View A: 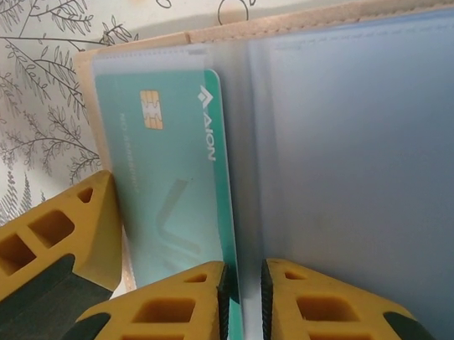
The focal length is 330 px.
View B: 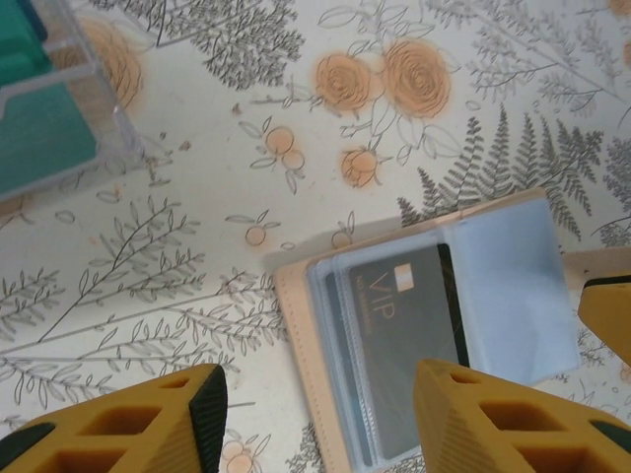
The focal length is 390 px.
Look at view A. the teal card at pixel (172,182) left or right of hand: left
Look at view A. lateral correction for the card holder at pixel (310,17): right
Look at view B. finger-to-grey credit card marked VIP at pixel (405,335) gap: 3.4 inches
